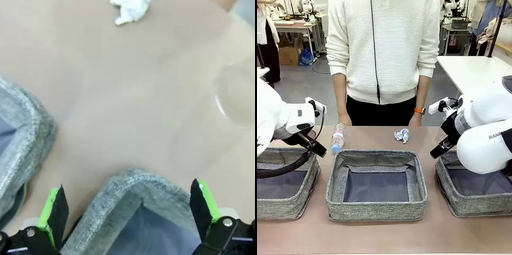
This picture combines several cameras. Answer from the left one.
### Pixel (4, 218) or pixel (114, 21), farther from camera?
Pixel (114, 21)

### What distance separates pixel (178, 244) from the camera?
23.9 cm

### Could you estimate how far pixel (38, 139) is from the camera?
17.9 cm

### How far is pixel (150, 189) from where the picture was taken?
19.4 cm

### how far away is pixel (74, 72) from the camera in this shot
25.2 cm

